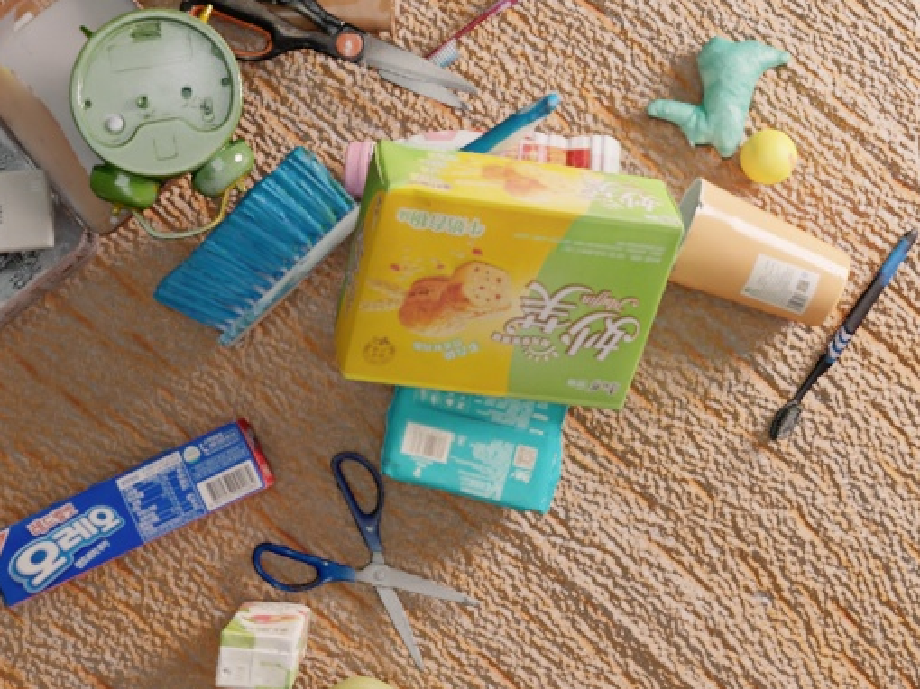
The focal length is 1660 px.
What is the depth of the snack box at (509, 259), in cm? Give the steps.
Edge pixels: (353, 257), (661, 301)
Physical size across the line of sight: about 21.4 cm
Size in the image = sqrt((661 - 353)^2 + (301 - 257)^2) = 311 px
Distance = focal length * physical size / size in the image = 1660 * 21.4 / 311 = 114.2 cm
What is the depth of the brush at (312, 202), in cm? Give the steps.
Edge pixels: (220, 332), (555, 91)
Physical size across the line of sight: about 29.1 cm
Size in the image = sqrt((555 - 220)^2 + (332 - 91)^2) = 413 px
Distance = focal length * physical size / size in the image = 1660 * 29.1 / 413 = 117.0 cm
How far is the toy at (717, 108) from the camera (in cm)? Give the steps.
Edge pixels: (753, 39), (691, 144)
Physical size across the line of sight: about 8.9 cm
Size in the image = sqrt((753 - 691)^2 + (144 - 39)^2) = 122 px
Distance = focal length * physical size / size in the image = 1660 * 8.9 / 122 = 121.1 cm
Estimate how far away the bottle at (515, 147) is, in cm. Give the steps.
Edge pixels: (342, 170), (618, 142)
Physical size across the line of sight: about 20.1 cm
Size in the image = sqrt((618 - 342)^2 + (170 - 142)^2) = 277 px
Distance = focal length * physical size / size in the image = 1660 * 20.1 / 277 = 120.5 cm
